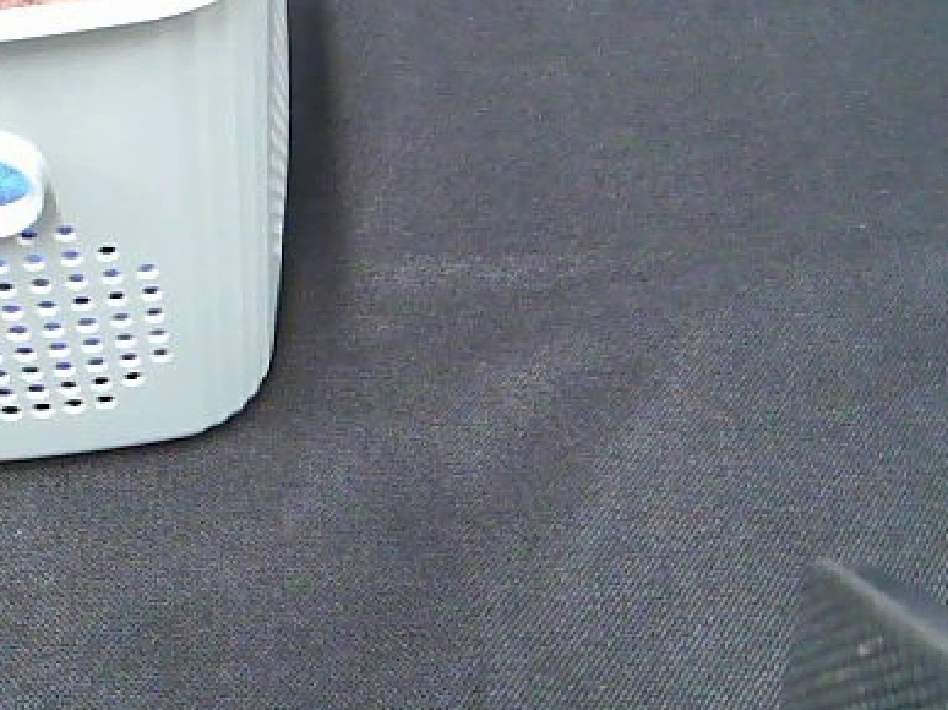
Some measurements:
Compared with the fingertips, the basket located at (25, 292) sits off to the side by 3.1 inches left.
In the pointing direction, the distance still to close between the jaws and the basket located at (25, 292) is 9.0 inches.
